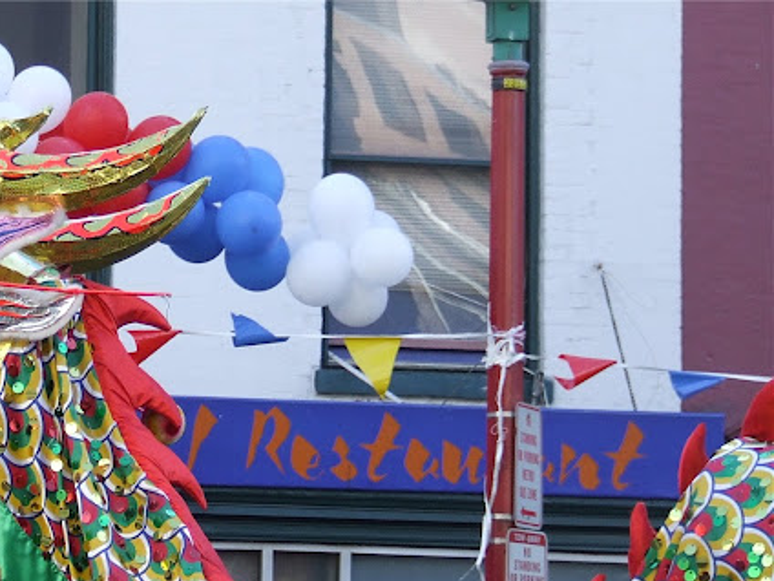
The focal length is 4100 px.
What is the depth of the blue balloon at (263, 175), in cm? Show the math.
Endpoints: (246, 146), (278, 203)
Physical size ≈ 18.8 cm
Size in the image = sqrt((278 - 246)^2 + (203 - 146)^2) = 65 px
Depth = focal length * physical size / size in the image = 4100 * 18.8 / 65 = 1185.8 cm
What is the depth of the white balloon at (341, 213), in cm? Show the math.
Endpoints: (341, 173), (342, 243)
Physical size ≈ 21.1 cm
Size in the image = sqrt((342 - 341)^2 + (243 - 173)^2) = 70 px
Depth = focal length * physical size / size in the image = 4100 * 21.1 / 70 = 1235.9 cm
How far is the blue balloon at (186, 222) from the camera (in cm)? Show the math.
Endpoints: (169, 179), (169, 245)
Physical size ≈ 18.1 cm
Size in the image = 245 - 179 = 66 px
Depth = focal length * physical size / size in the image = 4100 * 18.1 / 66 = 1124.4 cm
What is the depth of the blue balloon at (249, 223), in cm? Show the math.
Endpoints: (216, 222), (282, 222)
Physical size ≈ 18.1 cm
Size in the image = 282 - 216 = 66 px
Depth = focal length * physical size / size in the image = 4100 * 18.1 / 66 = 1124.4 cm
